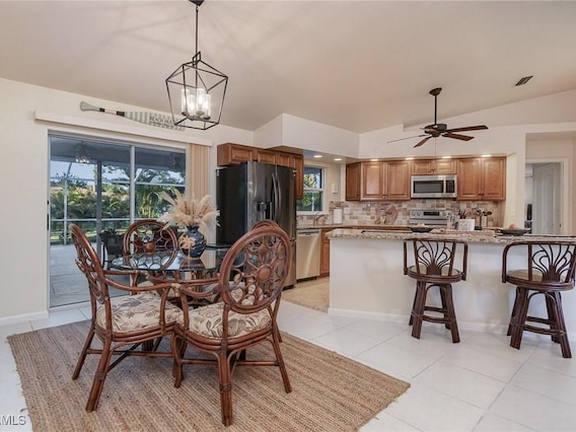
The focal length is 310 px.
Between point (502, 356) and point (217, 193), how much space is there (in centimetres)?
368

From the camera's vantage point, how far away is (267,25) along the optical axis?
8.95 ft

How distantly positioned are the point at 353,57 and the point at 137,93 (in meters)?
2.44

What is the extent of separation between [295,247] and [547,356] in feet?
10.3

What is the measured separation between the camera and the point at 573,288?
8.83 ft

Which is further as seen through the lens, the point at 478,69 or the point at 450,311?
the point at 478,69

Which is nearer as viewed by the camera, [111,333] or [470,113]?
[111,333]

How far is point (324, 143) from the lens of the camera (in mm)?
5095

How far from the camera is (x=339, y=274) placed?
3.51 meters

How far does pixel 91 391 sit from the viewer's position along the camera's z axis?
1731 mm

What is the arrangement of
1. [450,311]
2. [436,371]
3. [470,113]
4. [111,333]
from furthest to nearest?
[470,113], [450,311], [436,371], [111,333]

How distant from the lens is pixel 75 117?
3.30 m

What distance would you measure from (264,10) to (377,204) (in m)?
4.52

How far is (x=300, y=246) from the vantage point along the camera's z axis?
5003mm

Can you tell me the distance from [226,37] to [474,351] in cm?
345

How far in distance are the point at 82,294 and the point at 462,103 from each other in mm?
6111

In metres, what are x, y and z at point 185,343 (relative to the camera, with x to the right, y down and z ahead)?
(-0.68, 0.84, 2.05)

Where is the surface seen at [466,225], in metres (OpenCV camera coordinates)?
(2.24, 0.12, 3.97)

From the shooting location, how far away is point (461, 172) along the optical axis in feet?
18.4

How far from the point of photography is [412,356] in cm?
250

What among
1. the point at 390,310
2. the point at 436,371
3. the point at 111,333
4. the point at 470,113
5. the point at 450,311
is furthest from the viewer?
the point at 470,113

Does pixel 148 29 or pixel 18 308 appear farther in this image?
pixel 18 308

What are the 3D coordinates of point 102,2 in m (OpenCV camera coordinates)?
(-1.37, -1.58, 2.27)
